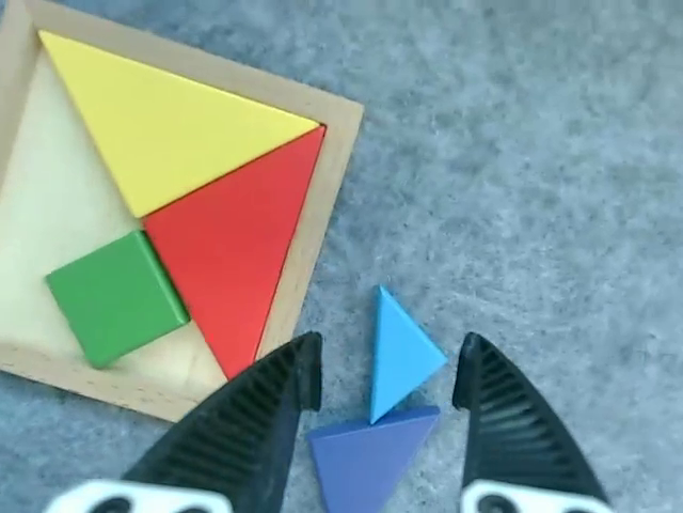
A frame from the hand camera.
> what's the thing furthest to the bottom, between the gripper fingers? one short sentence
It's a dark blue triangular puzzle piece.
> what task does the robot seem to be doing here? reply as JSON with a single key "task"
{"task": "placing puzzle pieces into a wooden tray"}
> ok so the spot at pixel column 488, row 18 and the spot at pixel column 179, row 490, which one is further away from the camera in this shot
The spot at pixel column 488, row 18.
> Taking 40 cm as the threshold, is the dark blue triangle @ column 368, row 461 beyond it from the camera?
No.
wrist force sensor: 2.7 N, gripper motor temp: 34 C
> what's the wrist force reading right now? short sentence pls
The wrist force sensor reads 2.7 N.
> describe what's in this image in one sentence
A black two-finger gripper is over a grey surface with a light blue and a dark blue piece on it, next to a wooden tray holding yellow, red and green pieces.
